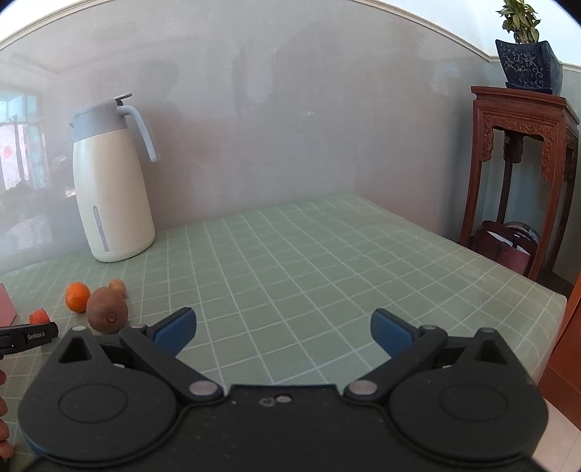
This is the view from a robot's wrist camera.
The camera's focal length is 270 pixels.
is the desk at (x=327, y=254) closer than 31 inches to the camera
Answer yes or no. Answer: yes
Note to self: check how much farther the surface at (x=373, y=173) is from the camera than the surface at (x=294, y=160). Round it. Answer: The gap is 3 inches.
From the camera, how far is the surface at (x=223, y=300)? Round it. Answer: I'd say 11 inches.
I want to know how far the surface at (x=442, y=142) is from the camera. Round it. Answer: Approximately 28 inches.
